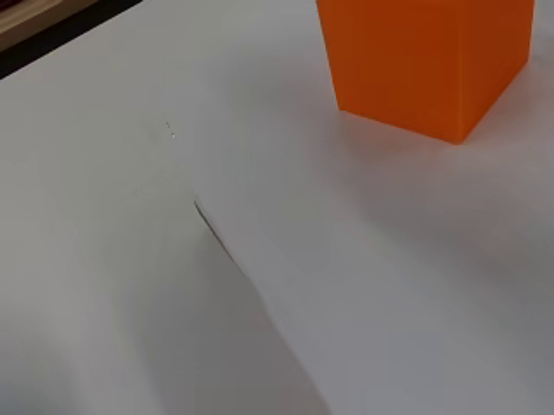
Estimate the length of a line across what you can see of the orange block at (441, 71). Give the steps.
Physical size ~ 12.1 cm
Opposite edges: (331, 71), (520, 71)
Size in pixels = 520 - 331 = 189 px
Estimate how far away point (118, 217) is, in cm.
35.7
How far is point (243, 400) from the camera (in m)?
0.249
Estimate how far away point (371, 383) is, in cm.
23.9
